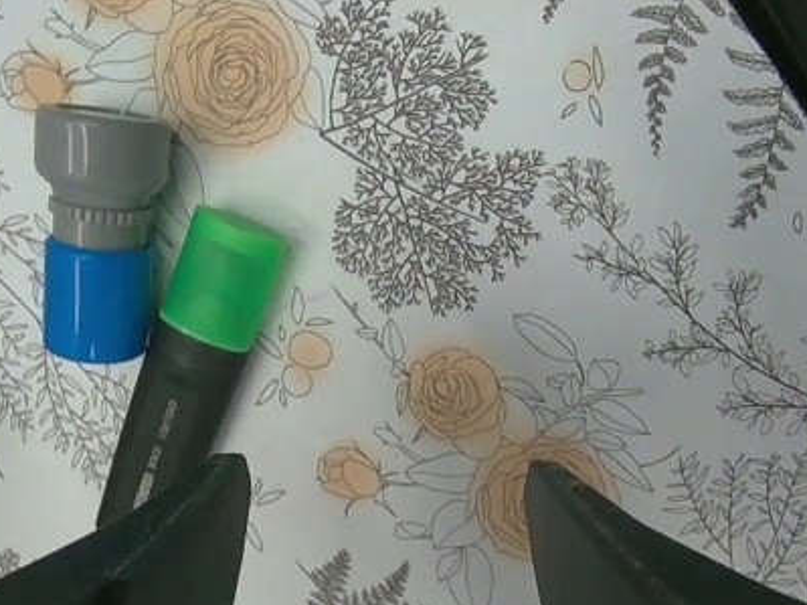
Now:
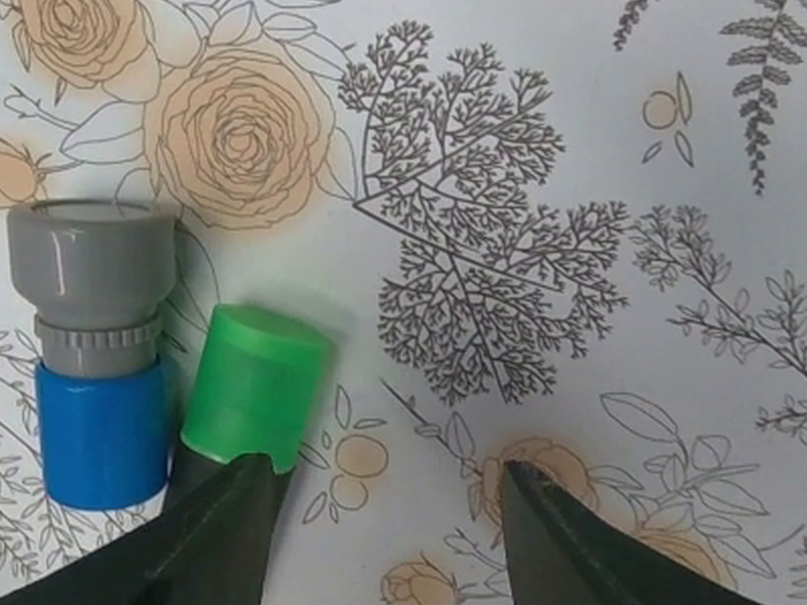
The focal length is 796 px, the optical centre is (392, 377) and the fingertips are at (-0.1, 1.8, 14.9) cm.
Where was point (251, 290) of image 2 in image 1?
[230, 197]
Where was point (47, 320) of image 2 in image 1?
[58, 197]
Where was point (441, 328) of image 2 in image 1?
[385, 245]
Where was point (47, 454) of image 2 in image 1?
[48, 317]
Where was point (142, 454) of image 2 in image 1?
[126, 323]
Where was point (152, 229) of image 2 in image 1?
[151, 131]
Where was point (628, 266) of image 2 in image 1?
[543, 205]
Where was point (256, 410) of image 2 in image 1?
[225, 295]
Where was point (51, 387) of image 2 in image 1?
[56, 255]
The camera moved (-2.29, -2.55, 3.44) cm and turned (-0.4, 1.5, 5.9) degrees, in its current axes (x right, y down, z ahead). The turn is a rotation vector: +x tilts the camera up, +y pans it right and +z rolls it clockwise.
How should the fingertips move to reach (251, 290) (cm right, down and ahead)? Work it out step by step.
Same point in image 1: (230, 197)
Lens distortion: small
Corrected for the turn = (230, 197) rotated by (0.4, -1.5, -5.9) degrees = (190, 209)
Shift in y = 209 - 290 = -81 px
Pixels from centre = 209 - 377 = -168 px
Depth = (focal length · move down - pixels from centre · move ahead) / shift = (796 · (-2.55) - (-168) · 3.44) / (-81) = (-2029.8 - (-577.92)) / (-81) = -1451.88 / (-81) = 17.9 cm
Right of the camera = (x - centre x) · depth / focal length = (251 - 392) · 17.9 / 796 = -3.2 cm
Down from the camera = (y - centre y) · depth / focal length = (290 - 377) · 17.9 / 796 = -2.0 cm
Offset = (right, down, depth) - fingertips = (-3.2, -2.0, 17.9) - (-0.1, 1.8, 14.9) = (-3.1, -3.8, 3.0) cm
Between the fingers? no
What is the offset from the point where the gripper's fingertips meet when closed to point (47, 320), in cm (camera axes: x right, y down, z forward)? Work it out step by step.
Same point in image 1: (58, 197)
Lens distortion: small
Corrected for the turn = (58, 197) rotated by (0.4, -1.5, -5.9) degrees = (15, 226)
Shift in y = 226 - 320 = -94 px
Pixels from centre = 226 - 377 = -151 px
Depth = (focal length · move down - pixels from centre · move ahead) / shift = (796 · (-2.55) - (-151) · 3.44) / (-94) = (-2029.8 - (-519.44)) / (-94) = -1510.36 / (-94) = 16.1 cm
Right of the camera = (x - centre x) · depth / focal length = (47 - 392) · 16.1 / 796 = -7.0 cm
Down from the camera = (y - centre y) · depth / focal length = (320 - 377) · 16.1 / 796 = -1.2 cm
Offset = (right, down, depth) - fingertips = (-7.0, -1.2, 16.1) - (-0.1, 1.8, 14.9) = (-6.9, -3.0, 1.2) cm
Between the fingers? no
